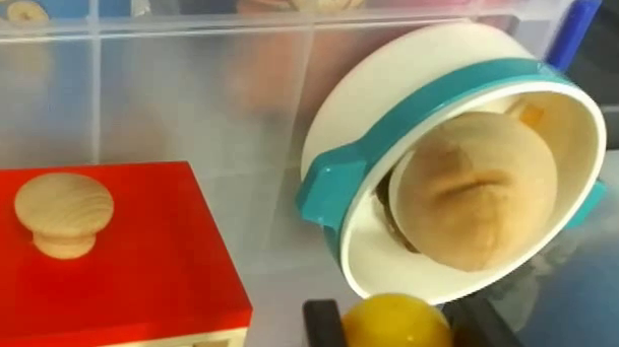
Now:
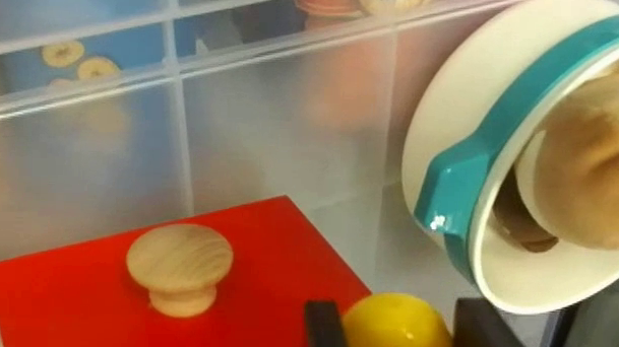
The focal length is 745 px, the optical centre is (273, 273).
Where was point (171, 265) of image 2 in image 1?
[53, 210]
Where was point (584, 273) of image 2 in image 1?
[452, 279]
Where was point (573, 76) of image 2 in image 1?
[453, 106]
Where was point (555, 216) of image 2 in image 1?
[408, 228]
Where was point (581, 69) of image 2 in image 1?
[462, 101]
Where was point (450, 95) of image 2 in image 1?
[351, 99]
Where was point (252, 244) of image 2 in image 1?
[137, 202]
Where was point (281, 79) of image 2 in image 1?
[197, 55]
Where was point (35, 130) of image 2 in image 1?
out of view
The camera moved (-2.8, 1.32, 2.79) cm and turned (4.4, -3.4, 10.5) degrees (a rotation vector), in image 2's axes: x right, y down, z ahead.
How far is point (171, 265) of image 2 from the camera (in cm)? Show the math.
Same point in image 1: (53, 210)
Lens distortion: small
Without the rotation = (53, 210) rotated by (-4.4, 3.4, -10.5) degrees = (98, 304)
Disparity in x = 98 - 171 = -73 px
Pixels from centre = 98 - 273 = -175 px
Depth = (focal length · move right - pixels from centre · move ahead) / disparity = (745 · (-2.8) - (-175) · 2.79) / (-73) = (-2086 - (-488.25)) / (-73) = -1597.75 / (-73) = 21.9 cm
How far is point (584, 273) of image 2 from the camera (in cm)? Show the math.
Same point in image 1: (452, 279)
Lens distortion: small
Without the rotation = (452, 279) rotated by (-4.4, 3.4, -10.5) degrees = (503, 299)
Disparity in x = 503 - 584 = -81 px
Pixels from centre = 503 - 273 = 230 px
Depth = (focal length · move right - pixels from centre · move ahead) / disparity = (745 · (-2.8) - 230 · 2.79) / (-81) = (-2086 - 641.7) / (-81) = -2727.7 / (-81) = 33.7 cm
